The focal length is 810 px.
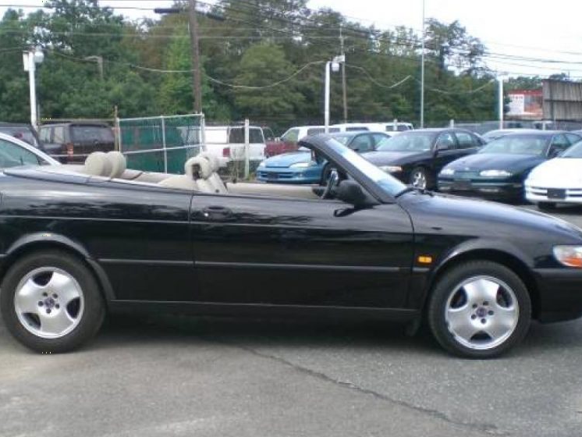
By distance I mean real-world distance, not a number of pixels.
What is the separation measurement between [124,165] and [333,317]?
2.04 m

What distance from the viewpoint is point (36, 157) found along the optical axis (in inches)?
389

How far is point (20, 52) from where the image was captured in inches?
1923

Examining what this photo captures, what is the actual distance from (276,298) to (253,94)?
56.3 m

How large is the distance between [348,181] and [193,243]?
45.0 inches

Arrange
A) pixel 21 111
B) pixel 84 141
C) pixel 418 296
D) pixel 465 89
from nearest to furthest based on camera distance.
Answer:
1. pixel 418 296
2. pixel 84 141
3. pixel 21 111
4. pixel 465 89

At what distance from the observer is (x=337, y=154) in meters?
5.78

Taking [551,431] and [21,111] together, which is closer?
[551,431]

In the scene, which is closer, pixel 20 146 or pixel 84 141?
pixel 20 146

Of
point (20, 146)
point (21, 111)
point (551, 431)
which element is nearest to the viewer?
point (551, 431)

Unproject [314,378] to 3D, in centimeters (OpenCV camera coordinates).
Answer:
(14, 100, 506)

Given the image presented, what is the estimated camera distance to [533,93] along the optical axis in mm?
59374

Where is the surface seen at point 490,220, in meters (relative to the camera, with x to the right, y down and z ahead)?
(1.36, 0.01, 5.58)

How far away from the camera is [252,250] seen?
5.44 m

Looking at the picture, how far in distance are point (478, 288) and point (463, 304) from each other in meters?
0.15

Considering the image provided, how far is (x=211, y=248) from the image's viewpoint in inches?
215

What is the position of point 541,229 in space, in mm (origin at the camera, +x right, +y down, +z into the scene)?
(1718, 79, 5624)

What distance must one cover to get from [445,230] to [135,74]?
167 ft

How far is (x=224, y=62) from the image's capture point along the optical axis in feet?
212

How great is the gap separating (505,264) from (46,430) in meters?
3.18

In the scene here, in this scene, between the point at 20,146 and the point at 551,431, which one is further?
the point at 20,146

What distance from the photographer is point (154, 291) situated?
18.2ft

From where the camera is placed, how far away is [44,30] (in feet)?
172
